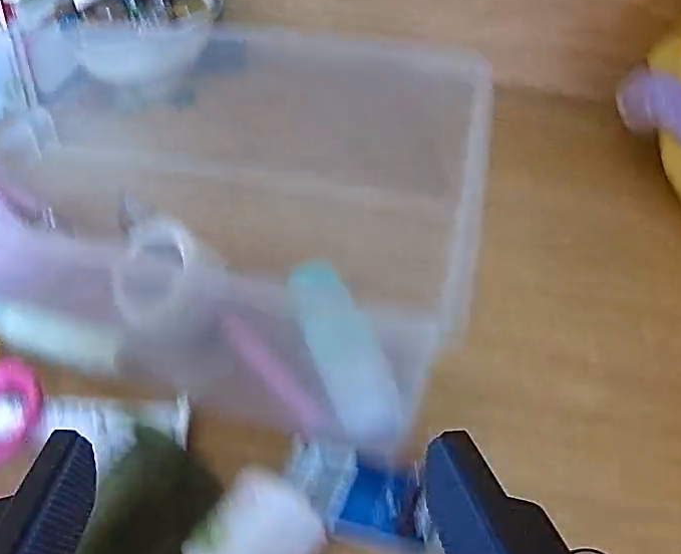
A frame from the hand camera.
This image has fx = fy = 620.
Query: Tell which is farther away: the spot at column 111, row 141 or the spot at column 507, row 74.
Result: My answer is the spot at column 507, row 74.
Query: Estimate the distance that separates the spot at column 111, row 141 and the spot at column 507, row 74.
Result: About 10.2 inches.
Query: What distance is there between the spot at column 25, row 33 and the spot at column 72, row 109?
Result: 2.2 inches
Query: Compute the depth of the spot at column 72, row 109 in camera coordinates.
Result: The depth is 12.9 inches.
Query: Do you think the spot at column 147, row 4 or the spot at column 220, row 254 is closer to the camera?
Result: The spot at column 220, row 254 is the nearer one.
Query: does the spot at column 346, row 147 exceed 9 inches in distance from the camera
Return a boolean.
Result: true
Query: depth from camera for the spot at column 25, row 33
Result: Estimated at 11.5 inches.
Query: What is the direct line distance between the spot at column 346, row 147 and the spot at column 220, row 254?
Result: Best guess: 3.3 inches.
